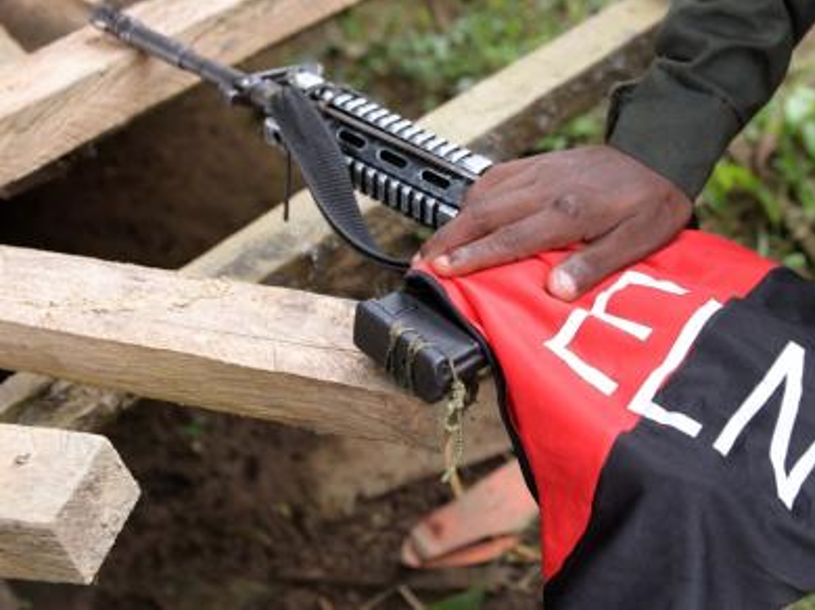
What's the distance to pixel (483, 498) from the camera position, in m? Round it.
1.9 metres

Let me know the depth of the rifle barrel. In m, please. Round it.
1.6 metres

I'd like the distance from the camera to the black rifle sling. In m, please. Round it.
1.4 metres

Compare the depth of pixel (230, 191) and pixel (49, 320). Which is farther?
pixel (230, 191)

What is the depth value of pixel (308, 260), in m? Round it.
1.6 metres

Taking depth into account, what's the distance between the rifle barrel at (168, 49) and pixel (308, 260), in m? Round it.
0.2 metres

